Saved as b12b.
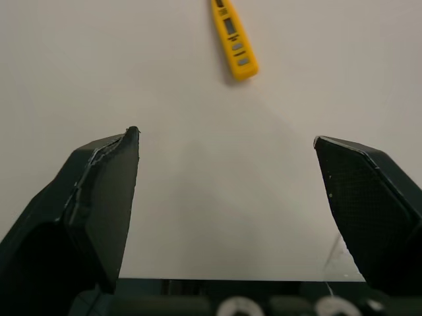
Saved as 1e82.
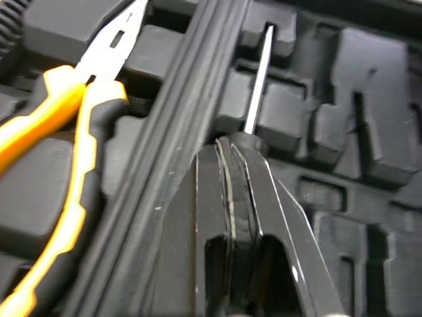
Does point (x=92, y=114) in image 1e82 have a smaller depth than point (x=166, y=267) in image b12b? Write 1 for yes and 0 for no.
1
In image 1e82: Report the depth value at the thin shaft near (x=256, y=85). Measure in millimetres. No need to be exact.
126
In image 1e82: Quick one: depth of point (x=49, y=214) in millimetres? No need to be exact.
90
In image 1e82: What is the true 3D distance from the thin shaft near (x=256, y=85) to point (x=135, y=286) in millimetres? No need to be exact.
99
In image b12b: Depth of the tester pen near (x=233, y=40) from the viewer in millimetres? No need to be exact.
182
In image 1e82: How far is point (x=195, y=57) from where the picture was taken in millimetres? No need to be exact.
127
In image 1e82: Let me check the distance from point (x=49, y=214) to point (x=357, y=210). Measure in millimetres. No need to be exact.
122
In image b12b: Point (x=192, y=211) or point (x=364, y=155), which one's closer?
point (x=364, y=155)
